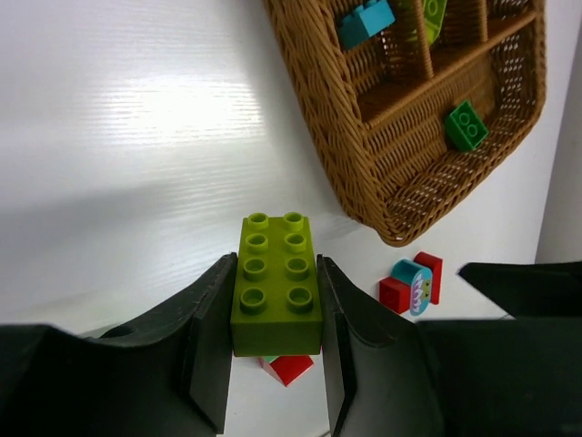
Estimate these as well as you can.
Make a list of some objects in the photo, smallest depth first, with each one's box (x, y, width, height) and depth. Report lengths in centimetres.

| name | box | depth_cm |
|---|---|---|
| teal toy block | [338, 0, 58, 50] | 27.6 |
| brown wicker basket | [264, 0, 282, 246] | 28.5 |
| red toy block | [259, 355, 55, 32] | 31.5 |
| teal toy block | [445, 101, 44, 51] | 39.8 |
| red toy block | [379, 277, 32, 37] | 40.9 |
| teal toy block | [390, 259, 43, 57] | 41.4 |
| red toy block | [414, 252, 29, 53] | 43.1 |

